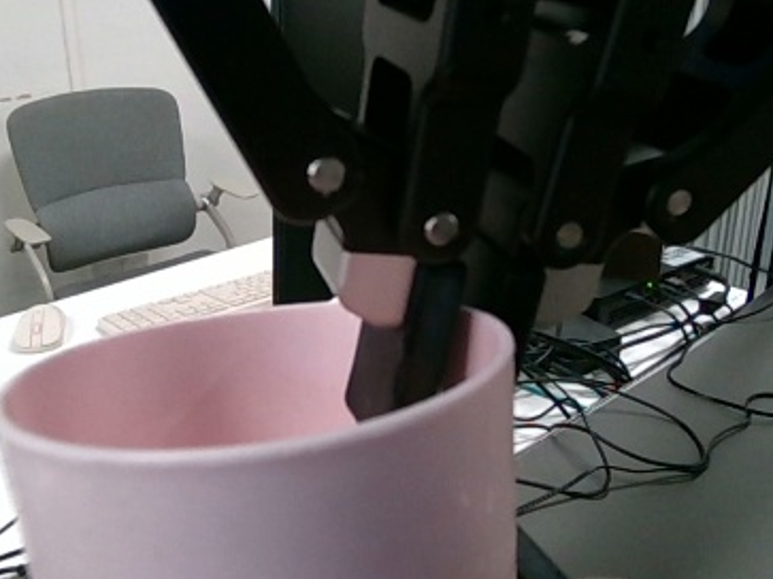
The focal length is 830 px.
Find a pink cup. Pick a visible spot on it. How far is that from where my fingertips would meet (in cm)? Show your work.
Where the fingertips would meet: pixel (310, 557), depth ≈ 16.4 cm
Pink cup: pixel (267, 571), depth ≈ 8.5 cm
Forward = object depth − fingertip depth = 8.5 − 16.4 = -7.9 cm
Right of the fingertips ≈ 0.0 cm
Down from the fingertips ≈ -2.8 cm
Total distance = √(forward² + right² + down²) = √((-7.9)² + 0.0² + (-2.8)²) = 8.4 cm
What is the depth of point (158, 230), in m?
2.171
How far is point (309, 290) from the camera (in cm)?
79.4
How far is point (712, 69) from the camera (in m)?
0.135
